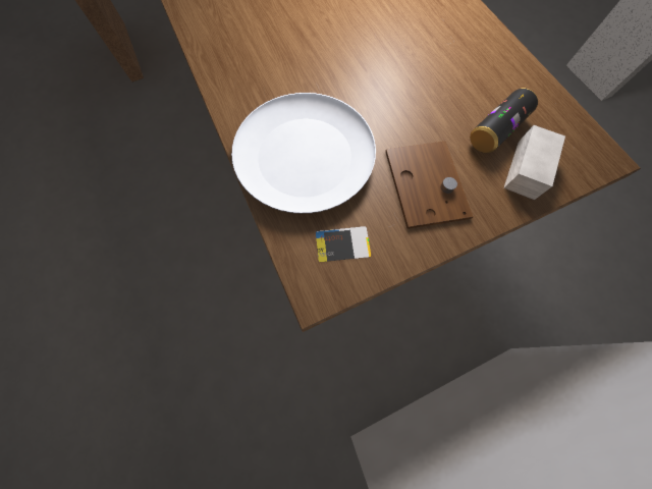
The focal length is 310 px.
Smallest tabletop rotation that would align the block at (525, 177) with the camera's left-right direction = 64°
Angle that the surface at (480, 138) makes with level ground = 90°
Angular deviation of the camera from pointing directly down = 20°
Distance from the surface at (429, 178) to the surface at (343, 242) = 19 cm
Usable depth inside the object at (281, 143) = 2 cm
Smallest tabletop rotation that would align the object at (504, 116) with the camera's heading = 45°
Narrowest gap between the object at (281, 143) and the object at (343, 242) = 3 cm
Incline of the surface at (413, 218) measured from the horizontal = 0°
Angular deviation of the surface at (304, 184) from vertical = 90°
